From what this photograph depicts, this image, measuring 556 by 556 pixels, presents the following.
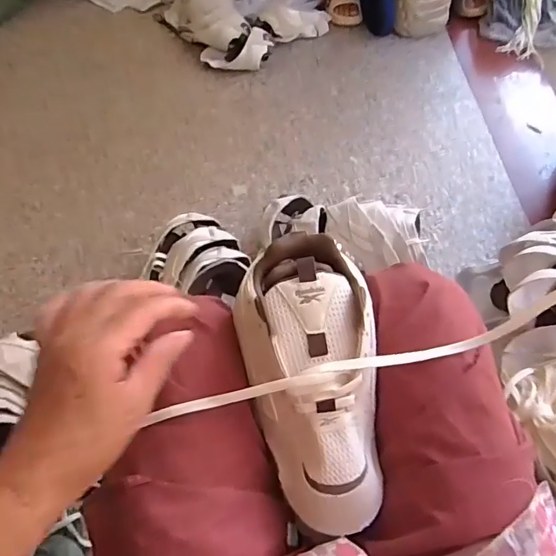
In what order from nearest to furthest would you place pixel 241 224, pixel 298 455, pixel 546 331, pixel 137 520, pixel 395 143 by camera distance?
pixel 137 520 < pixel 298 455 < pixel 546 331 < pixel 241 224 < pixel 395 143

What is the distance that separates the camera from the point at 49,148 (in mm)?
1147

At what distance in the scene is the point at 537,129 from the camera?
112.9 cm

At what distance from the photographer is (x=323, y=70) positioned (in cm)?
125.5

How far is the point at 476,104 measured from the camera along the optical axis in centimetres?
118.8

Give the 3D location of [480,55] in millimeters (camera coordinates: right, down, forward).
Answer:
(600, -660, 1310)

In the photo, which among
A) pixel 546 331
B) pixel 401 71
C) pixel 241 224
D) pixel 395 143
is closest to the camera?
pixel 546 331

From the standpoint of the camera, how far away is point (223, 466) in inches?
15.45

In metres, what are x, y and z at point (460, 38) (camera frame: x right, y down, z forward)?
(0.553, -0.725, 1.333)

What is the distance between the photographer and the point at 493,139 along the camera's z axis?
3.728ft

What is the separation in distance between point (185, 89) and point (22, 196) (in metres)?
0.48

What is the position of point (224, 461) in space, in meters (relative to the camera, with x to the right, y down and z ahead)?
(-0.041, 0.145, 0.394)

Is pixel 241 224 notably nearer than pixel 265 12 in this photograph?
Yes

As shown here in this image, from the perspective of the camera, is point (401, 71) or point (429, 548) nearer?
point (429, 548)

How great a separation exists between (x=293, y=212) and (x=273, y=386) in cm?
59.3

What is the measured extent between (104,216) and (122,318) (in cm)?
81.4

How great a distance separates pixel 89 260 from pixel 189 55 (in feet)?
2.25

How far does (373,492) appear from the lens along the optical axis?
384 millimetres

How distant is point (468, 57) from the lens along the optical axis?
1299mm

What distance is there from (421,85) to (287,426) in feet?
3.73

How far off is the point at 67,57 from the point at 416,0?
1.00 meters

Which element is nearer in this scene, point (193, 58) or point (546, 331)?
point (546, 331)

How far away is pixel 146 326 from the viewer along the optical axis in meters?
0.30
